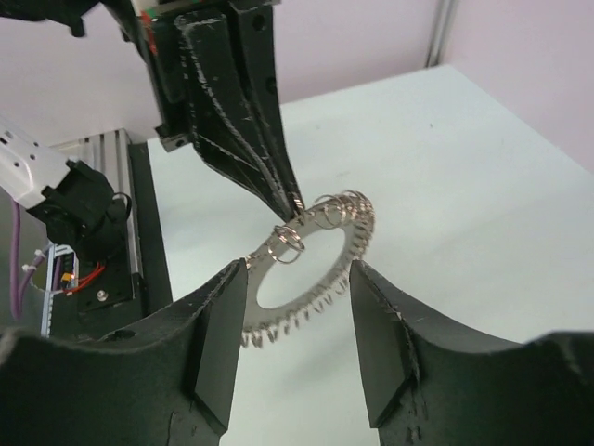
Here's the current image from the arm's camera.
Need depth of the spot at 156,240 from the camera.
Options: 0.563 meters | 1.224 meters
0.563 meters
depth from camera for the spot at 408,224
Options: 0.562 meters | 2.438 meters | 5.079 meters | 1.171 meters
0.562 meters
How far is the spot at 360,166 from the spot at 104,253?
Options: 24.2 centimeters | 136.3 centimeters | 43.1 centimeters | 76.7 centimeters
43.1 centimeters
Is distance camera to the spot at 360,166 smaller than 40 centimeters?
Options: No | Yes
No
